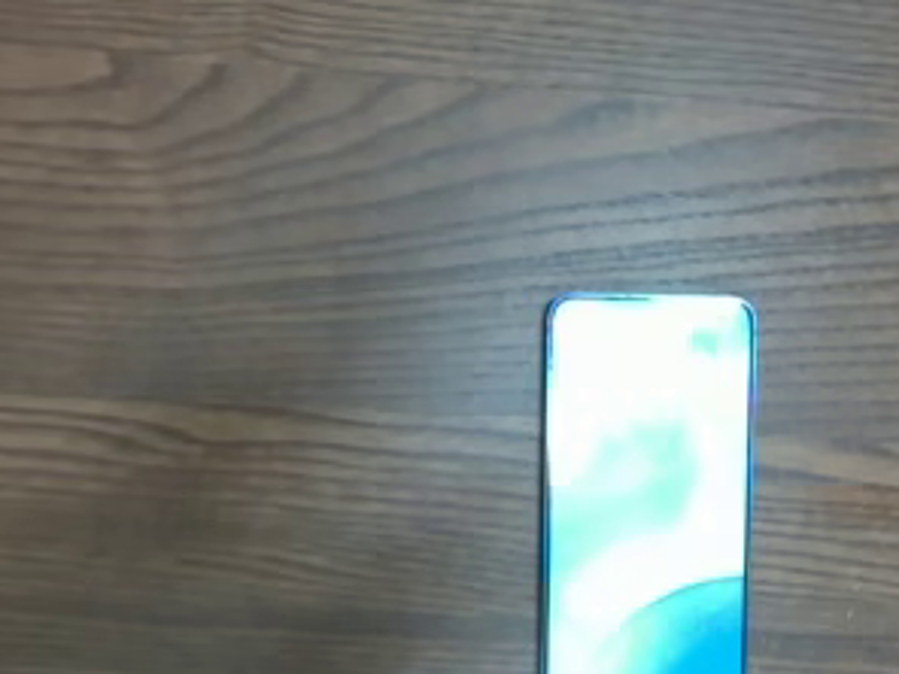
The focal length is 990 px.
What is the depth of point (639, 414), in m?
0.355
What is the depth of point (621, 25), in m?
0.357
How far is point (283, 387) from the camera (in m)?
0.354
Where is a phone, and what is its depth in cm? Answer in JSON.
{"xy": [651, 353], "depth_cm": 35.4}
